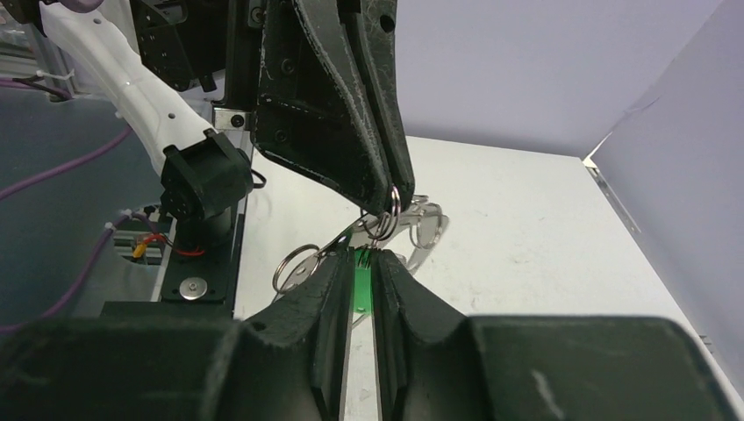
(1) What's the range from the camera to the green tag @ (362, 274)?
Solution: 14.5cm or so.
